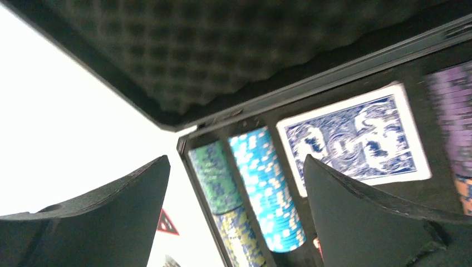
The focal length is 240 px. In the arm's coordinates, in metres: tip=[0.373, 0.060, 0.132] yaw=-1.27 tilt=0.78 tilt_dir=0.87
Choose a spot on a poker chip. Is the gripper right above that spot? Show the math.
Poker chip: pixel (252, 149)
Going straight down, the gripper lands at: (271, 136)
Offset right in the picture ≈ -0.012 m
Offset up in the picture ≈ -0.011 m
Picture right, in the arm's axes = (cos(yaw), sin(yaw)) = (cos(-1.27), sin(-1.27)) = (0.296, -0.955)
Picture up, in the arm's axes = (-sin(yaw), cos(yaw)) = (0.955, 0.296)
Move = offset right × picture right + offset up × picture up = -0.012 × (0.296, -0.955) + (-0.011) × (0.955, 0.296) = (-0.014, 0.008) m
New position = tip + move = (0.373, 0.060) + (-0.014, 0.008) = (0.359, 0.068) m
Distance to move = √((-0.014)² + 0.008²) = 0.016 m
Lined up (within 0.02 m)? 0.016 < 0.02, so yes
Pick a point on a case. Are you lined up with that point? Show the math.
Case: pixel (223, 67)
Going straight down, the gripper lands at: (271, 136)
Offset right in the picture ≈ -0.042 m
Offset up in the picture ≈ 0.058 m
Picture right, in the arm's axes = (cos(yaw), sin(yaw)) = (cos(-1.27), sin(-1.27)) = (0.296, -0.955)
Picture up, in the arm's axes = (-sin(yaw), cos(yaw)) = (0.955, 0.296)
Move = offset right × picture right + offset up × picture up = -0.042 × (0.296, -0.955) + 0.058 × (0.955, 0.296) = (0.043, 0.057) m
New position = tip + move = (0.373, 0.060) + (0.043, 0.057) = (0.416, 0.117) m
Distance to move = √(0.043² + 0.057²) = 0.071 m
Lined up (within 0.02 m)? 0.071 ≥ 0.02, so no
